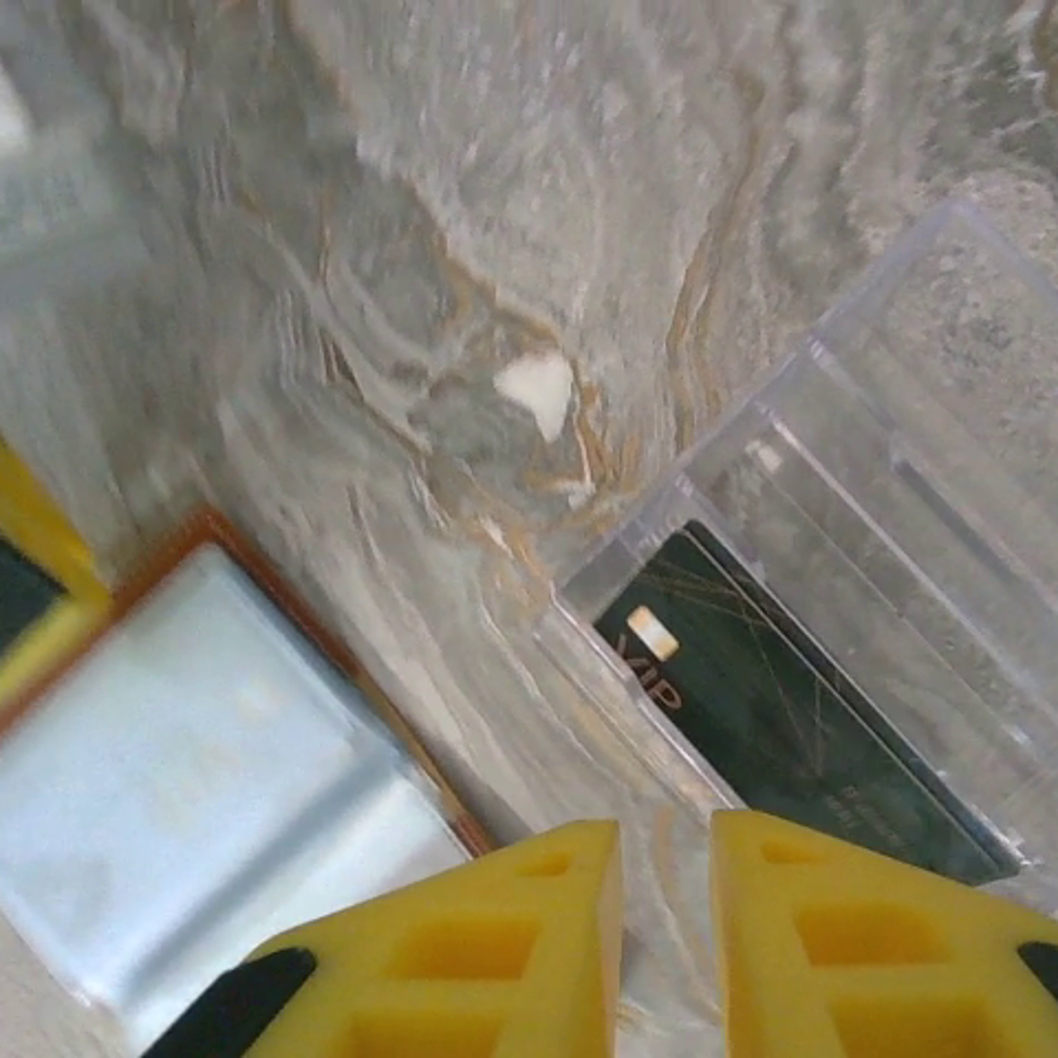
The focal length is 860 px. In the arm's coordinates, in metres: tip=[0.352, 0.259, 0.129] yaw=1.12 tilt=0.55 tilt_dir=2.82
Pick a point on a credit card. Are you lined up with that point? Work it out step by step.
Credit card: pixel (770, 710)
Where the gripper would land: (697, 740)
Error right in the image ≈ 0.015 m
Error up in the image ≈ 0.007 m
Image right, in the arm's axes = (cos(yaw), sin(yaw)) = (cos(1.12), sin(1.12)) = (0.436, 0.900)
Image up, in the arm's axes = (-sin(yaw), cos(yaw)) = (-0.900, 0.436)
Move = error right · image right + error up · image up = 0.015 · (0.436, 0.900) + 0.007 · (-0.900, 0.436) = (0.000, 0.017) m
Goal = tip + move = (0.352, 0.259) + (0.000, 0.017) = (0.352, 0.276) m
Distance to move = √(0.000² + 0.017²) = 0.017 m
Lined up (within 0.02 m)? 0.017 < 0.02, so yes
